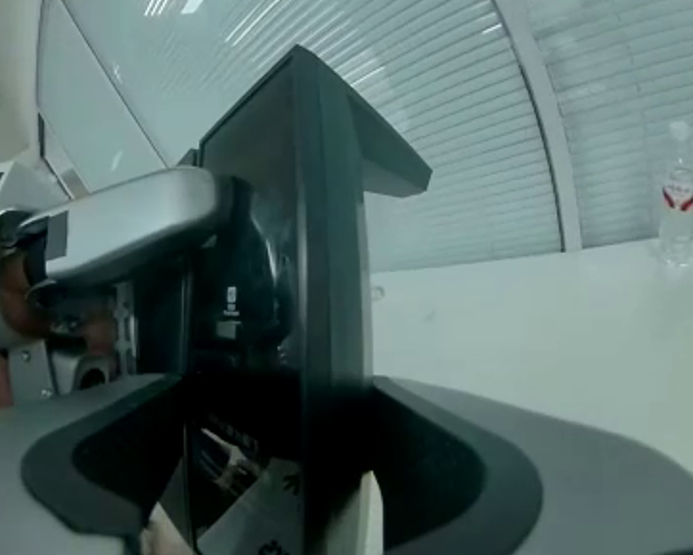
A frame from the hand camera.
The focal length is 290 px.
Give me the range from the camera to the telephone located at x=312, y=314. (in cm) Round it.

about 9 cm

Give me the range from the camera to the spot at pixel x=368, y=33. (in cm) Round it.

about 44 cm

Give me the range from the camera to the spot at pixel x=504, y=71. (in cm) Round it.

about 42 cm

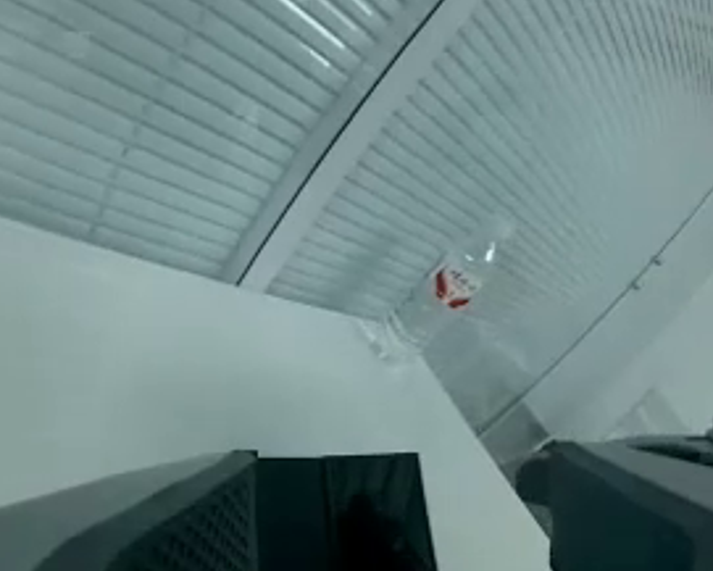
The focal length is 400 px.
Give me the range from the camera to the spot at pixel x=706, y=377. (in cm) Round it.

about 162 cm

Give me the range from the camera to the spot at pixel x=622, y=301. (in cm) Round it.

about 115 cm

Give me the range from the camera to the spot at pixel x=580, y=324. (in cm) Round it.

about 112 cm

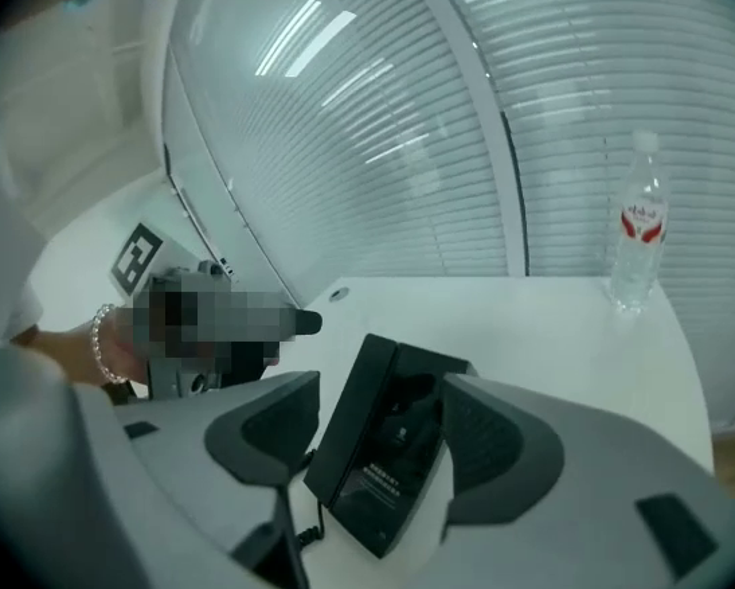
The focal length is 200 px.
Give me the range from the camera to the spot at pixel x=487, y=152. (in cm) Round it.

about 27 cm

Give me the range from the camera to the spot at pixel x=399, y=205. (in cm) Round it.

about 44 cm

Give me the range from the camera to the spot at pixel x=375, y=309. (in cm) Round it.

about 47 cm

